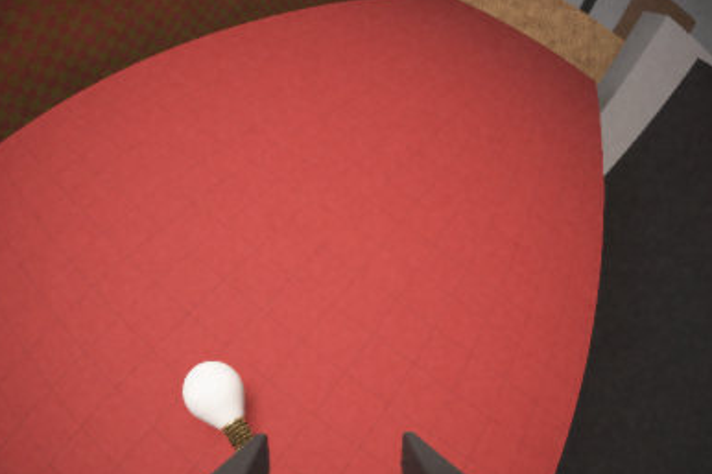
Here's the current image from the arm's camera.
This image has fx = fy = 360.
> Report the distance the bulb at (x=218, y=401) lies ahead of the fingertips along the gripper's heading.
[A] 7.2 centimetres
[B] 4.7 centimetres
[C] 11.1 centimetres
A
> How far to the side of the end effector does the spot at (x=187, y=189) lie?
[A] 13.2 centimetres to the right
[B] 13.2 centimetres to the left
B
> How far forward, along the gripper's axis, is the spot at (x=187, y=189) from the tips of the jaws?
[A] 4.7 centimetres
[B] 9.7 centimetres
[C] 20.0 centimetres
C
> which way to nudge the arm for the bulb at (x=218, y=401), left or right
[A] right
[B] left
B
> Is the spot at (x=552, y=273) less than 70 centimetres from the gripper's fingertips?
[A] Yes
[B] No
A
